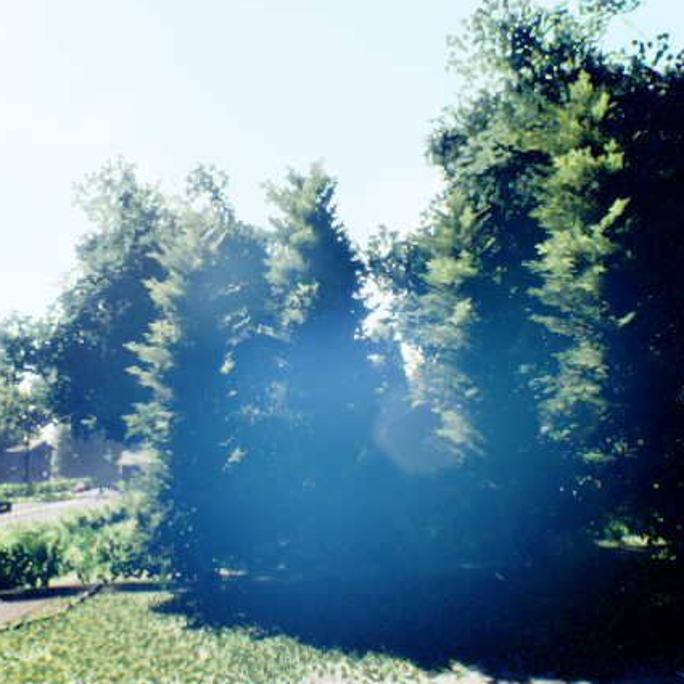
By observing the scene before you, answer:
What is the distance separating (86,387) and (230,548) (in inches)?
776

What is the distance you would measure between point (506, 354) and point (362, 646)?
10.4m

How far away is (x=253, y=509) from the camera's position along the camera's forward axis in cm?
1600

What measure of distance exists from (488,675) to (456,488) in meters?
8.75

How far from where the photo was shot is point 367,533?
1658 cm

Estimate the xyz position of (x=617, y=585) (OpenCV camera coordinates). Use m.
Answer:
(7.03, 6.25, 14.62)

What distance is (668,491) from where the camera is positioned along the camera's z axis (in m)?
17.7

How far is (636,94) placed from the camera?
1184 inches

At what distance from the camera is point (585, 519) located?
15.8 m

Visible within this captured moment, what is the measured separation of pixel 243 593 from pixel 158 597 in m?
2.62

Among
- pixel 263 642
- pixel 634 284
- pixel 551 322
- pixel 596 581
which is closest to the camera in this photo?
pixel 263 642

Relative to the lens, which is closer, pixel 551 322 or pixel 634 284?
pixel 634 284

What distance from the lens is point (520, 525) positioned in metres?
17.0

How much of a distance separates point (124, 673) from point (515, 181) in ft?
81.8

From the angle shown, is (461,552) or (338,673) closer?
(338,673)

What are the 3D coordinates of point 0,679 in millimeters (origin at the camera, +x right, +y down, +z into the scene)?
(-6567, 6464, 9652)

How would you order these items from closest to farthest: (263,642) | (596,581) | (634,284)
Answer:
1. (263,642)
2. (596,581)
3. (634,284)

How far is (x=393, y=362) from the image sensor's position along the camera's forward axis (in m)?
66.6

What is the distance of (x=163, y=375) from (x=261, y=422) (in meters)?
3.51

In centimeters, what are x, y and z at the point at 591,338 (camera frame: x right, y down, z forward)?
(838, -17, 1857)

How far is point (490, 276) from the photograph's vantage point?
1777 cm

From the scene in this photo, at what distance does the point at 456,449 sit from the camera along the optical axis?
55.3 feet

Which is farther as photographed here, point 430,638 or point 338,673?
point 430,638
